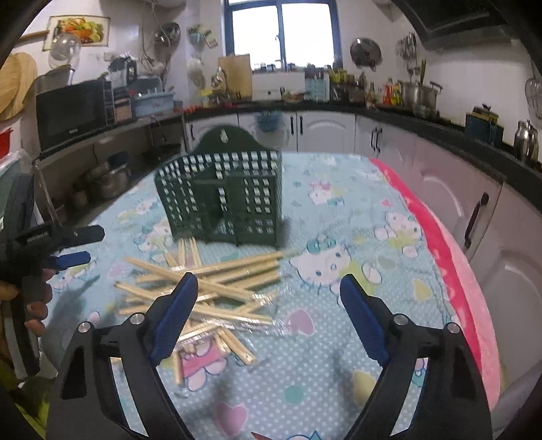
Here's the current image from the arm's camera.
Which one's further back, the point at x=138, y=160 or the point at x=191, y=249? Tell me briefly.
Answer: The point at x=138, y=160.
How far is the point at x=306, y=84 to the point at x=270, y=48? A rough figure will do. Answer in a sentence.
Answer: It's about 0.5 m.
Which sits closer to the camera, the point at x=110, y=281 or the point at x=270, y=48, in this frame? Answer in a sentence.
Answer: The point at x=110, y=281 is nearer the lens.
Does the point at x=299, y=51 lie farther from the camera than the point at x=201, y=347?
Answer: Yep.
